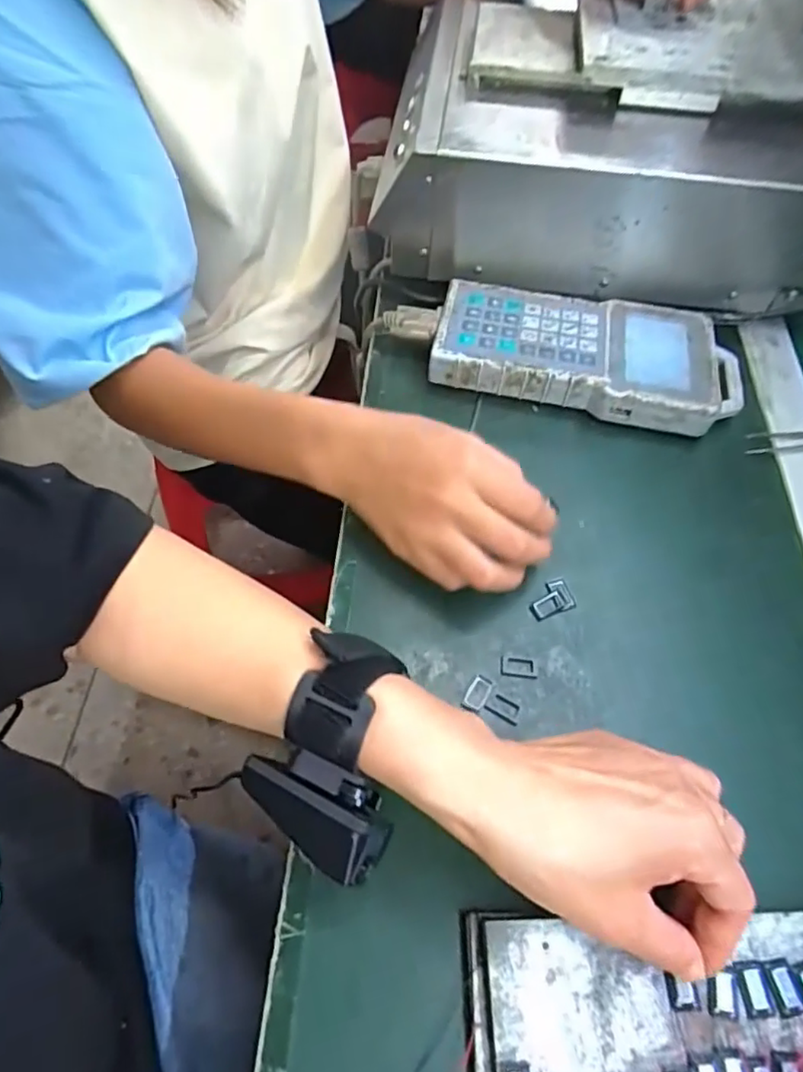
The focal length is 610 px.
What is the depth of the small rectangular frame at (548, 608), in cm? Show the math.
Endpoints: (532, 613), (564, 599)
True size ≈ 2.1 cm
Size in the image = sqrt((564 - 532)^2 + (613 - 599)^2) = 35 px
Distance = focal length * true size / size in the image = 610 * 2.1 / 35 = 36.6 cm
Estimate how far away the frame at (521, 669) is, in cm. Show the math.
Endpoints: (500, 667), (537, 672)
True size ≈ 2.2 cm
Size in the image = sqrt((537 - 500)^2 + (672 - 667)^2) = 37 px
Distance = focal length * true size / size in the image = 610 * 2.2 / 37 = 36.3 cm
